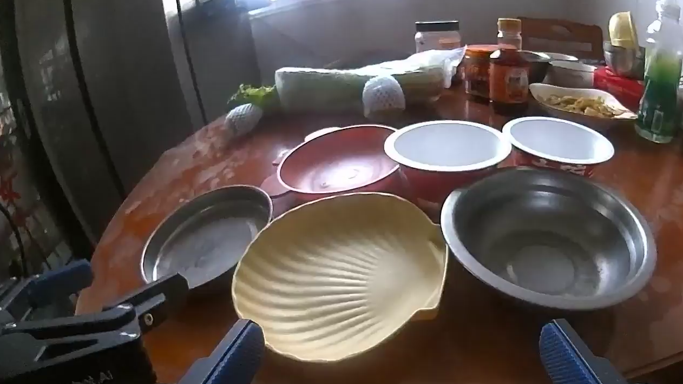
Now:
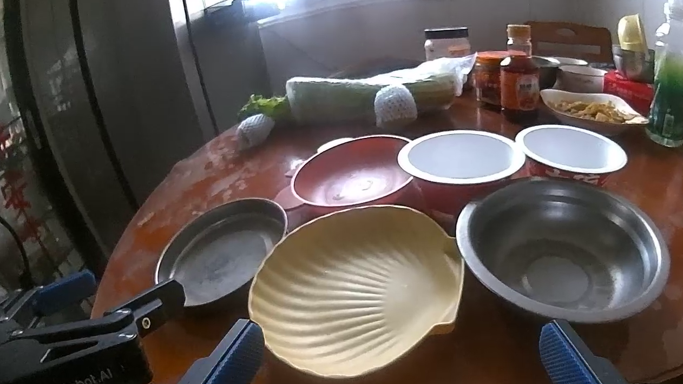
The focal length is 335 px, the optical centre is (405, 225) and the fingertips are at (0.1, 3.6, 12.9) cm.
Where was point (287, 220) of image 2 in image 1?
[272, 207]
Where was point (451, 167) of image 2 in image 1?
[437, 155]
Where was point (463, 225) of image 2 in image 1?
[447, 212]
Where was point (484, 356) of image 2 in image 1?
[468, 342]
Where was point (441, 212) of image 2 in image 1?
[426, 200]
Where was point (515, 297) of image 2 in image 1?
[501, 284]
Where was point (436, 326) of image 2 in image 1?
[419, 312]
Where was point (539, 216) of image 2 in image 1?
[525, 205]
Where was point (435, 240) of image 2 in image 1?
[420, 228]
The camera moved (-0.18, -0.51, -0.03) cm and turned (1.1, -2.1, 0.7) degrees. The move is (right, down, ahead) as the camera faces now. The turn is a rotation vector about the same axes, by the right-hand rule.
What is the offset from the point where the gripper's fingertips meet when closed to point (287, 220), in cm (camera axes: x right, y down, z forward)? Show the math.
Same point in image 1: (272, 207)
Lens distortion: small
With the camera's turn undone = (272, 207) rotated by (-1.1, 2.1, -0.7) degrees = (286, 215)
Parallax in y = 215 - 220 = -5 px, too small to triangulate
Estimated depth ≈ 27.3 cm
Right of the camera ≈ -10.1 cm
Down from the camera ≈ -0.4 cm
Offset = (right, down, depth) - fingertips = (-10.1, -0.4, 27.3) - (0.1, 3.6, 12.9) = (-10.2, -4.0, 14.4) cm
Would the fingertips close on that exact spot? no
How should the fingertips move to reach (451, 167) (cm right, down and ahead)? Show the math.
Same point in image 1: (437, 155)
Lens distortion: small
With the camera's turn undone = (437, 155) rotated by (-1.1, 2.1, -0.7) degrees = (448, 161)
Parallax in y = 161 - 167 = -6 px, too small to triangulate
Estimated depth ≈ 33.4 cm
Right of the camera ≈ 4.7 cm
Down from the camera ≈ -5.9 cm
Offset = (right, down, depth) - fingertips = (4.7, -5.9, 33.4) - (0.1, 3.6, 12.9) = (4.6, -9.5, 20.5) cm
Would the fingertips close on that exact spot? no
